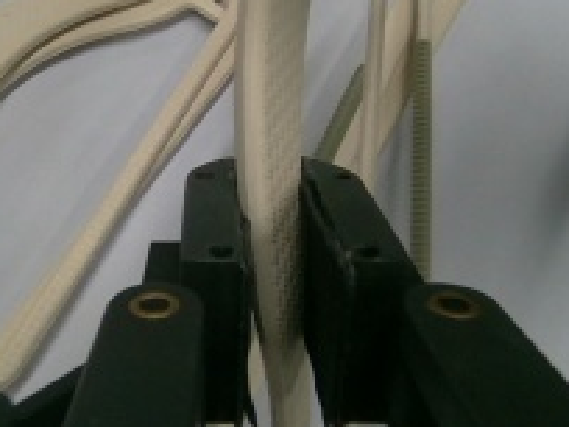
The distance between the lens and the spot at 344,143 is 21.0 centimetres.
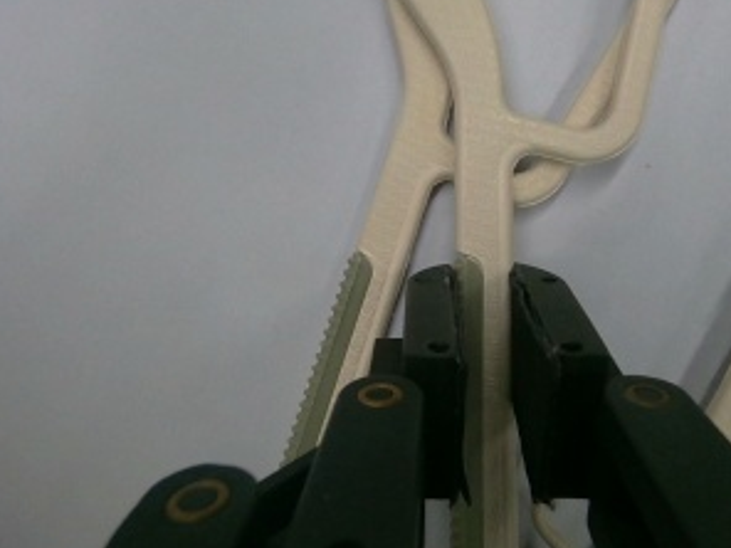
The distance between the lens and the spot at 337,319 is 11.0 centimetres.
